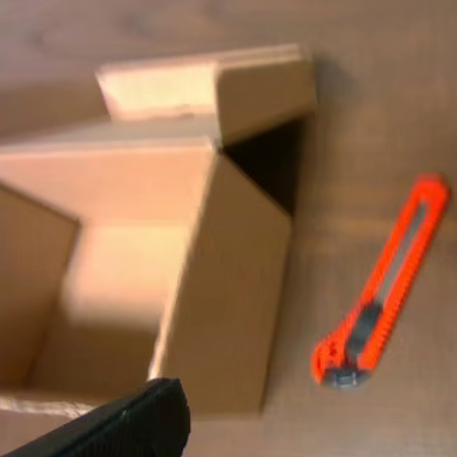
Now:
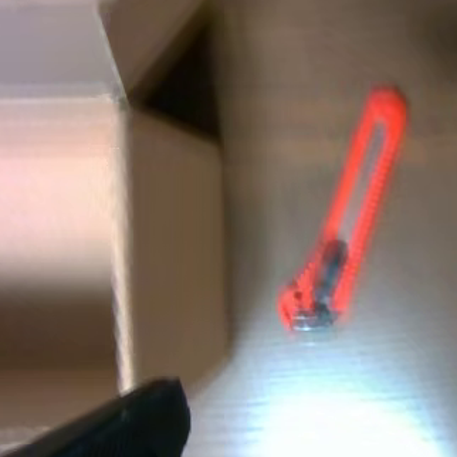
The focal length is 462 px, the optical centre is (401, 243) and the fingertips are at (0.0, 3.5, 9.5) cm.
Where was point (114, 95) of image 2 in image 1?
[213, 144]
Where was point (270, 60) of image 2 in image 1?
[343, 158]
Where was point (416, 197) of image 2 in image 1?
[451, 270]
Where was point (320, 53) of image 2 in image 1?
[383, 152]
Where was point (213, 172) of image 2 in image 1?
[282, 236]
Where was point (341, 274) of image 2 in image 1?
[373, 334]
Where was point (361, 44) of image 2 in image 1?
[417, 145]
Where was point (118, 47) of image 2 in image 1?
[224, 112]
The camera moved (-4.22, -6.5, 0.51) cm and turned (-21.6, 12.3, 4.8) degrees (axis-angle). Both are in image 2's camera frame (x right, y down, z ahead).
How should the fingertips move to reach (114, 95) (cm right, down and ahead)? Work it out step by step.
In image 1: (213, 144)
Lens distortion: small
With the camera's turn undone = (213, 144) rotated by (21.6, -12.3, -4.8) degrees = (13, -69)
Parallax in y = -69 − 95 = -164 px
Pixels from centre = -69 − 243 = -312 px
Depth = (focal length × move down − pixels from centre × move ahead) ÷ parallax = (462 × (-6.5) − (-312) × 0.51) ÷ (-164) = (-3003 − (-159.12)) ÷ (-164) = -2843.88 ÷ (-164) = 17.3 cm
Right of the camera ≈ -10.9 cm
Down from the camera ≈ -5.6 cm
From the fingertips = (right, down, depth) − fingertips = (-10.9, -5.6, 17.3) − (0.0, 3.5, 9.5) = (-10.9, -9.1, 7.8) cm
Would the fingertips close on that exact spot? no
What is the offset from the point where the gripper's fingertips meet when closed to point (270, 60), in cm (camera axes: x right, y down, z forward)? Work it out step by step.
In image 1: (343, 158)
Lens distortion: small
With the camera's turn undone = (343, 158) rotated by (21.6, -12.3, -4.8) degrees = (201, -47)
Parallax in y = -47 − 60 = -107 px
Pixels from centre = -47 − 243 = -290 px
Depth = (focal length × move down − pixels from centre × move ahead) ÷ parallax = (462 × (-6.5) − (-290) × 0.51) ÷ (-107) = (-3003 − (-147.9)) ÷ (-107) = -2855.1 ÷ (-107) = 26.7 cm
Right of the camera = (x − centre x) × depth ÷ focal length = (270 − 401) × 26.7 ÷ 462 = -7.6 cm
Down from the camera = (y − centre y) × depth ÷ focal length = (60 − 243) × 26.7 ÷ 462 = -10.6 cm
From the fingertips = (right, down, depth) − fingertips = (-7.6, -10.6, 26.7) − (0.0, 3.5, 9.5) = (-7.6, -14.1, 17.2) cm
Would the fingertips close on that exact spot? no
